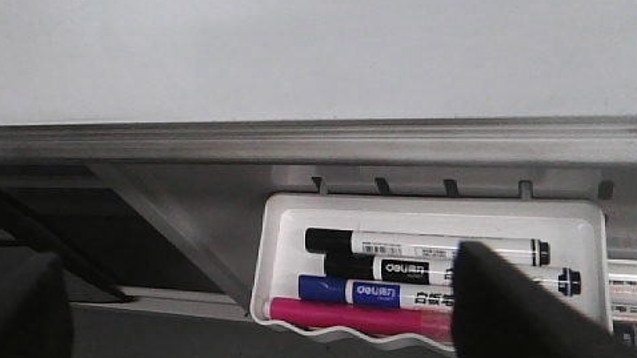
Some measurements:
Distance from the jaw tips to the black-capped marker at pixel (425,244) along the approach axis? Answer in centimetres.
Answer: ~24.6 cm.
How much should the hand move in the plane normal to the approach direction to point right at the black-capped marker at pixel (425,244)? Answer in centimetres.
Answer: Right by 10.6 cm / down by 14.1 cm.
